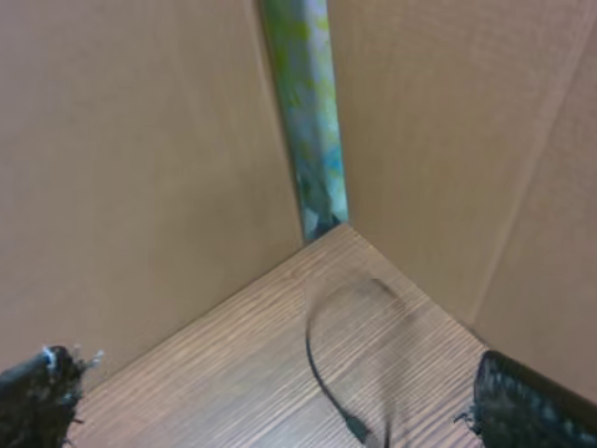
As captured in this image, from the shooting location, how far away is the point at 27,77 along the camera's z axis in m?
0.26

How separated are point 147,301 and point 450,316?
349 mm

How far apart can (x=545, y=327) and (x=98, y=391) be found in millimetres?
488

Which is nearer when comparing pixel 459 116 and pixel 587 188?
pixel 587 188

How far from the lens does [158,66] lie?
0.31 metres

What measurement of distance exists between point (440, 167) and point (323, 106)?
0.15 meters

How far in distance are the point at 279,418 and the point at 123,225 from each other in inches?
10.19

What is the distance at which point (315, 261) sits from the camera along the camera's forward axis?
21.71 inches

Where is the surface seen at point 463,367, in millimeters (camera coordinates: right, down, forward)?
(175, 152, 434)

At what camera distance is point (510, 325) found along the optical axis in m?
0.39

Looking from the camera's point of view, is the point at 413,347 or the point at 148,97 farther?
the point at 413,347

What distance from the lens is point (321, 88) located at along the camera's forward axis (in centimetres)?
41.8

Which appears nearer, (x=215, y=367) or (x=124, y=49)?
(x=124, y=49)

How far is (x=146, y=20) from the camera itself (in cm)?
28.5

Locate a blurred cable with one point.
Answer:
(356,426)

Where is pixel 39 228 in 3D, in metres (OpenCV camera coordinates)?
(-0.217, 0.004, 0.328)

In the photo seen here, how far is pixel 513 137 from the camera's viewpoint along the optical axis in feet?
0.88

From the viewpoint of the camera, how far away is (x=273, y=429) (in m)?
0.42

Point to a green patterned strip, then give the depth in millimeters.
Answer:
(305, 101), 421 millimeters
